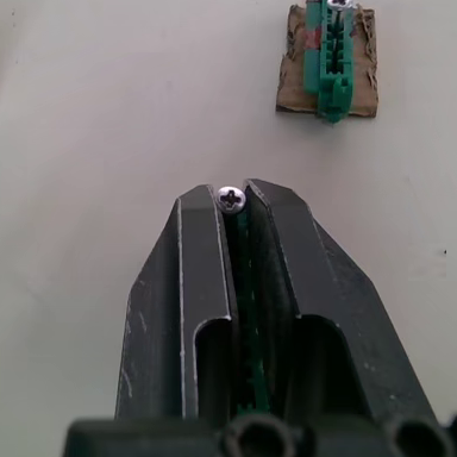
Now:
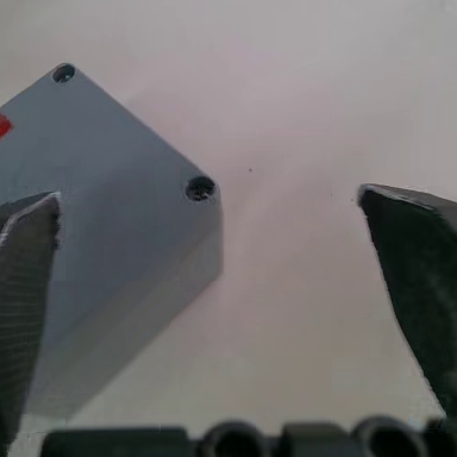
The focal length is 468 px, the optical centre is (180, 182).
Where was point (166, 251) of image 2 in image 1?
out of view
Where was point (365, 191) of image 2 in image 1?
on the gripper
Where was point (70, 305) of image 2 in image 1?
out of view
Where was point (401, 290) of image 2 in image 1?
on the gripper
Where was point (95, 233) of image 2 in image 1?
out of view
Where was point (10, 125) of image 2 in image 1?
out of view
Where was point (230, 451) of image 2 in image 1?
on the gripper
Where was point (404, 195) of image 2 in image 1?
on the gripper
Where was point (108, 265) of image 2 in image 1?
out of view
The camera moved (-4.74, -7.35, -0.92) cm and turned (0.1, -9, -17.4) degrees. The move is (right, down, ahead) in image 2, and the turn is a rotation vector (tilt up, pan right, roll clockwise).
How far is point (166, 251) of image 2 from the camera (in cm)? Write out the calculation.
In image 1: out of view, so can't triangulate
Estimated depth ≈ 11.3 cm
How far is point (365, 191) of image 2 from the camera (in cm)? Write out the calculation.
In image 1: it moves with the camera, so can't triangulate
Estimated depth ≈ 10.2 cm
